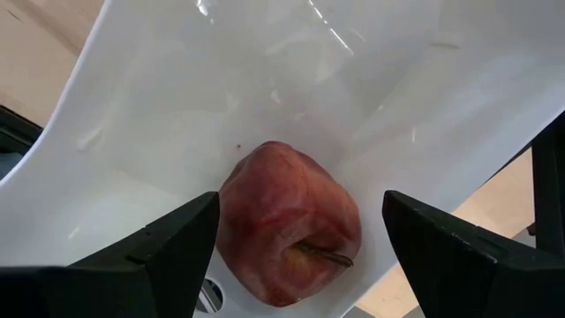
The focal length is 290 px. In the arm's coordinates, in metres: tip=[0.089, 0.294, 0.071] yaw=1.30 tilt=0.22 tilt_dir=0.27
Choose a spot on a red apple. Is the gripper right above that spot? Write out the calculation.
Red apple: pixel (287, 225)
Where the gripper would land: (307, 200)
Gap right in the picture: about -0.010 m
Gap up in the picture: about -0.007 m
Picture right, in the arm's axes = (cos(yaw), sin(yaw)) = (cos(1.30), sin(1.30)) = (0.267, 0.964)
Picture up, in the arm's axes = (-sin(yaw), cos(yaw)) = (-0.964, 0.267)
Move = gap right * picture right + gap up * picture up = -0.010 * (0.267, 0.964) + (-0.007) * (-0.964, 0.267) = (0.004, -0.012) m
Goal = tip + move = (0.089, 0.294) + (0.004, -0.012) = (0.093, 0.282) m
Distance to move = sqrt(0.004^2 + (-0.012)^2) = 0.013 m
Lined up (within 0.02 m)? 0.013 < 0.02, so yes
